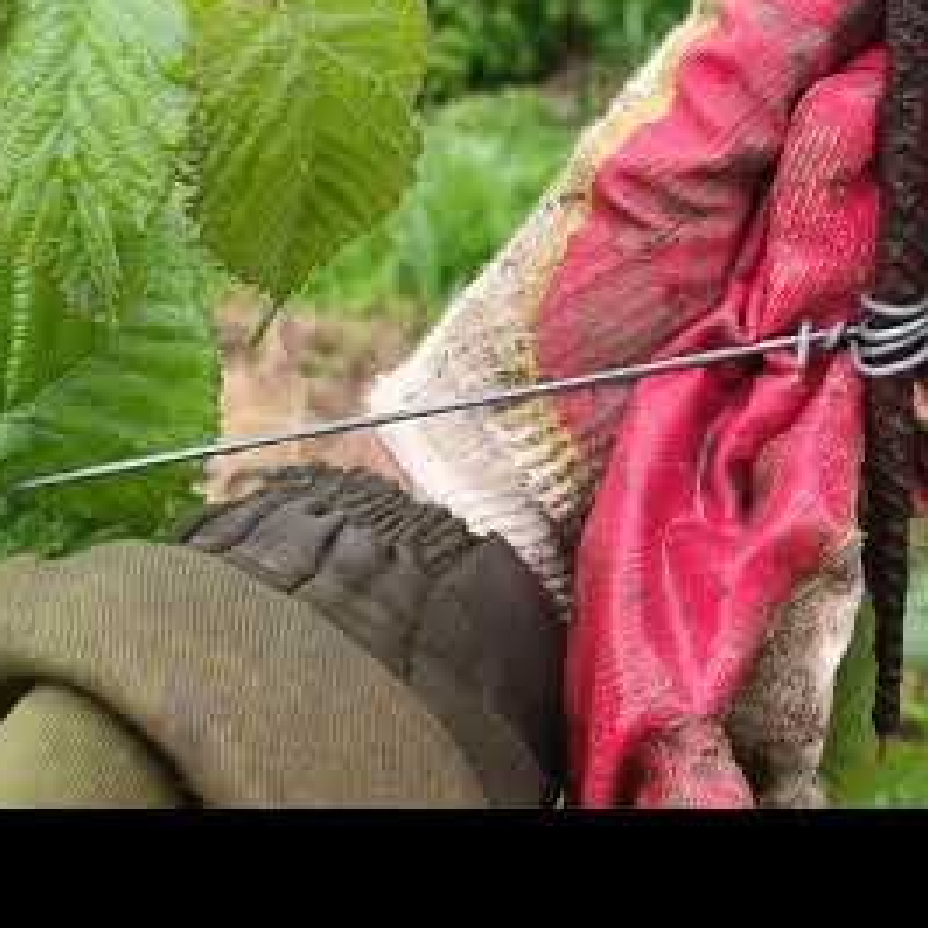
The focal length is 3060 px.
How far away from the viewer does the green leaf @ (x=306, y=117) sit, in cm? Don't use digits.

seventy-one centimetres

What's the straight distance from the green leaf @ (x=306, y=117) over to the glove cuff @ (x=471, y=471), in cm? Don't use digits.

ten centimetres

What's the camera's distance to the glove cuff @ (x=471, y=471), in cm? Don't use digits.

seventy-four centimetres

